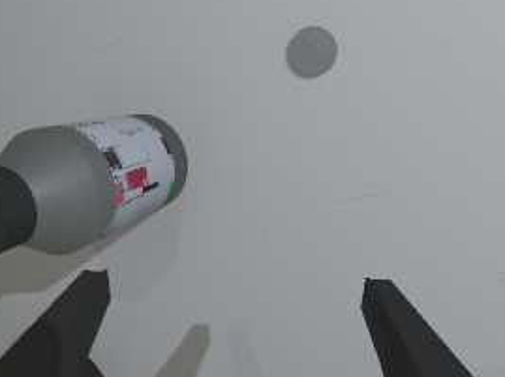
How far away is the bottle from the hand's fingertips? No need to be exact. 78 mm
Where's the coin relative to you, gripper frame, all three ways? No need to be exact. 32 mm to the right; 48 mm up; 108 mm forward
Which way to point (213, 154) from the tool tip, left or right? left
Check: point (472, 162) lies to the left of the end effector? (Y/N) N
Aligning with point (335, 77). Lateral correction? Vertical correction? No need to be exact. 43 mm to the right; 37 mm up
